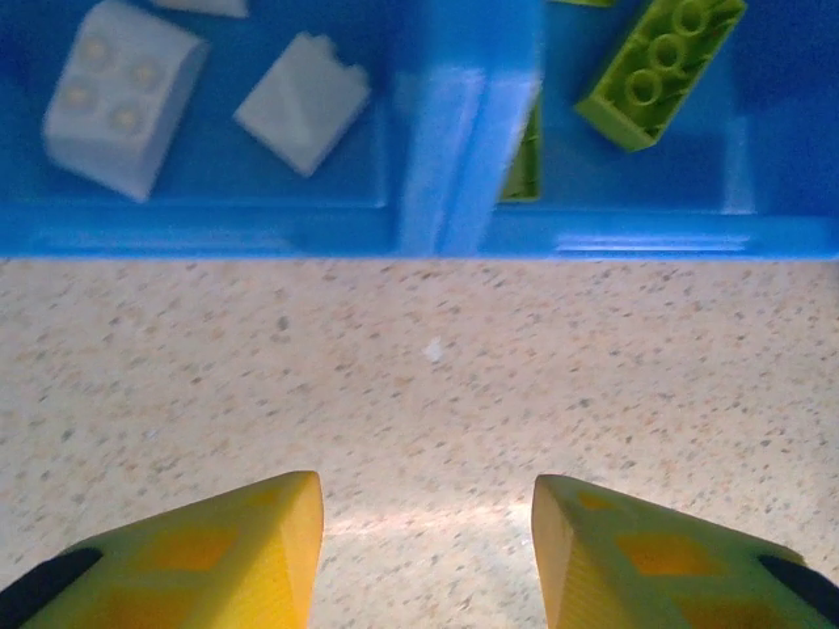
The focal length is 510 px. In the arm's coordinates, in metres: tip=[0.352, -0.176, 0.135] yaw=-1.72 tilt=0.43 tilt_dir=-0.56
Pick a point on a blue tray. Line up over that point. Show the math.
Blue tray: at (738, 182)
Going straight down, the gripper lands at: (376, 371)
Offset right in the image ≈ 0.157 m
Offset up in the image ≈ 0.080 m
Image right, in the arm's axes = (cos(yaw), sin(yaw)) = (cos(-1.72), sin(-1.72)) = (-0.149, -0.989)
Image up, in the arm's axes = (-sin(yaw), cos(yaw)) = (0.989, -0.149)
Move = offset right * image right + offset up * image up = 0.157 * (-0.149, -0.989) + 0.080 * (0.989, -0.149) = (0.056, -0.167) m
Target = tip + move = (0.352, -0.176) + (0.056, -0.167) = (0.408, -0.343) m
Distance to move = sqrt(0.056^2 + (-0.167)^2) = 0.176 m
Already lined up (within 0.02 m)? 0.176 >= 0.02, so no
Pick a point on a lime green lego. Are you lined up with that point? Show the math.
Lime green lego: at (636, 97)
Going straight down, the gripper lands at: (376, 371)
Offset right in the image ≈ 0.099 m
Offset up in the image ≈ 0.109 m
Image right, in the arm's axes = (cos(yaw), sin(yaw)) = (cos(-1.72), sin(-1.72)) = (-0.149, -0.989)
Image up, in the arm's axes = (-sin(yaw), cos(yaw)) = (0.989, -0.149)
Move = offset right * image right + offset up * image up = 0.099 * (-0.149, -0.989) + 0.109 * (0.989, -0.149) = (0.093, -0.114) m
Target = tip + move = (0.352, -0.176) + (0.093, -0.114) = (0.445, -0.290) m
Distance to move = sqrt(0.093^2 + (-0.114)^2) = 0.147 m
Lined up (within 0.02 m)? 0.147 >= 0.02, so no
